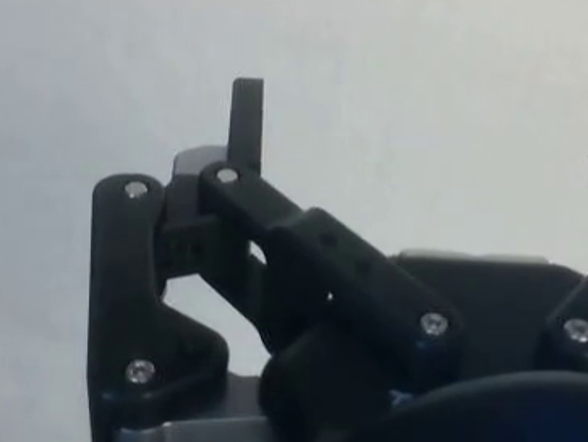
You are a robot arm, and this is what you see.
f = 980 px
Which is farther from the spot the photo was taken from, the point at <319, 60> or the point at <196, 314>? The point at <196, 314>.
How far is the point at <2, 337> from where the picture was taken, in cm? 71.8 cm.
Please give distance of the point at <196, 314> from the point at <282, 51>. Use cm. 21.8 cm.
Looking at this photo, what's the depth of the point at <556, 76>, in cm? 59.7 cm.
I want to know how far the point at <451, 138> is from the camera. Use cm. 62.2 cm.
